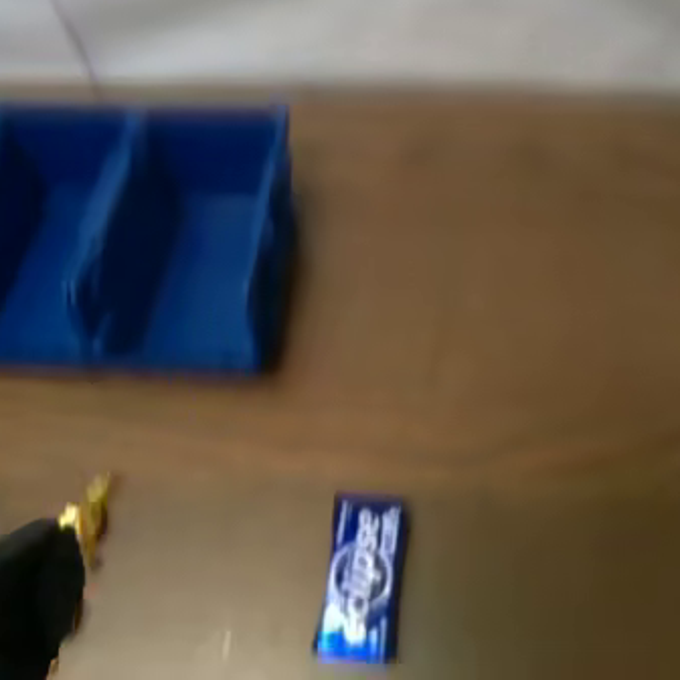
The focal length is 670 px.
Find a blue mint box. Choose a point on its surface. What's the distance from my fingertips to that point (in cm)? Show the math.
Where the fingertips would meet: pixel (397, 525), depth ≈ 9.9 cm
Blue mint box: pixel (369, 527), depth ≈ 33.6 cm
Forward = object depth - fingertip depth = 33.6 - 9.9 = 23.7 cm
Right of the fingertips ≈ -1.3 cm
Down from the fingertips ≈ 7.4 cm
Straight-line distance = √(forward² + right² + down²) = √(23.7² + (-1.3)² + 7.4²) = 24.9 cm
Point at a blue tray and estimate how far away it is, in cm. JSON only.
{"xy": [104, 245], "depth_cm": 37.2}
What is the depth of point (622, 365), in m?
0.412
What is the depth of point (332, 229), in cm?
47.1
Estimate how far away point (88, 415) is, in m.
0.395
